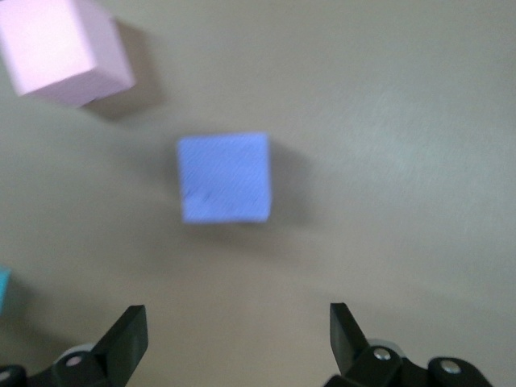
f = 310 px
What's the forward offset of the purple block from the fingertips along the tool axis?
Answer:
61 mm
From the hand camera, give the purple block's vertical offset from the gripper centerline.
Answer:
64 mm up
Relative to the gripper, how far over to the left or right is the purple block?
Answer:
13 mm left
